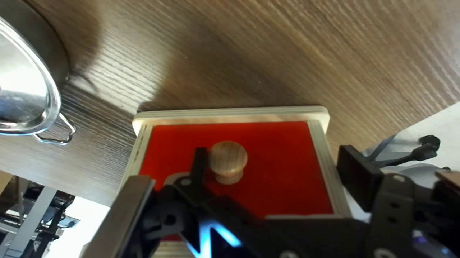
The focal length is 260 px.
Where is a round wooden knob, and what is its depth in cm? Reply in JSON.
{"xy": [227, 152], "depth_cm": 15.6}
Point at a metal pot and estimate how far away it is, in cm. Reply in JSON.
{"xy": [34, 63], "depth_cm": 14.6}
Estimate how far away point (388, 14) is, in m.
0.15
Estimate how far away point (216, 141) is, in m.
0.19
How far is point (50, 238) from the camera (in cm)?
163.6
